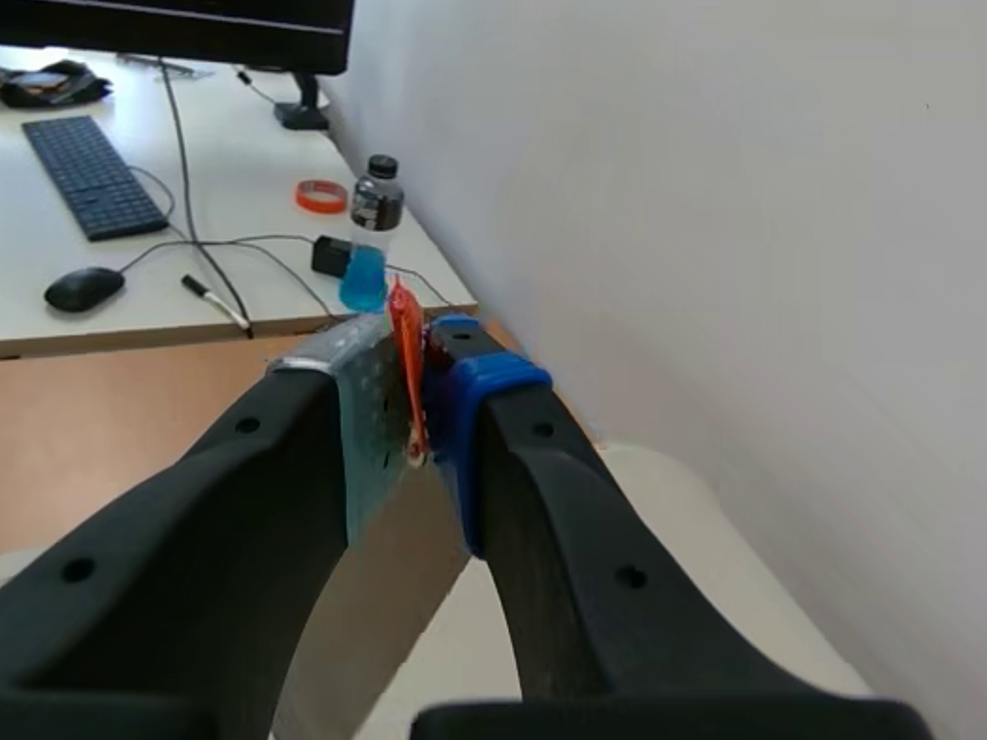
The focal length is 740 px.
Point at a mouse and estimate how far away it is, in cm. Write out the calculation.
Location: (83, 289)
Opposite edges: (51, 306), (120, 271)
Size in the image = sqrt((120 - 51)^2 + (306 - 271)^2) = 77 px
Real size: about 9.4 cm
Depth = focal length * real size / size in the image = 740 * 9.4 / 77 = 90.3 cm
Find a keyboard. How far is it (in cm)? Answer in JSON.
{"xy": [91, 176], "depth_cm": 114.5}
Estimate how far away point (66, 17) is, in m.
1.121
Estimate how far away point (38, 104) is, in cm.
130.8
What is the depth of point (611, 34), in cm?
83.6
